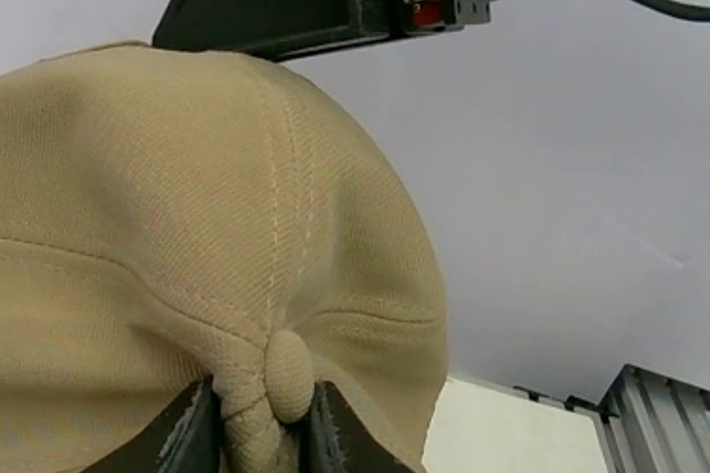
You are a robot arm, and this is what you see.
Query: Which side of the frame, left or right, would you cut away to lose the tan cap at (x=113, y=225) while keeping the little top button at (x=289, y=379)?
Result: left
Query: A scanner reads this picture one horizontal line at a time, beginning with the bottom line. Which of the tan cap at (x=113, y=225) or the little top button at (x=289, y=379) does it reach first?
Result: the little top button
Query: If the camera rolled a half turn around its lens axis, which side of the image would the tan cap at (x=113, y=225) be on, right or left?
Result: right
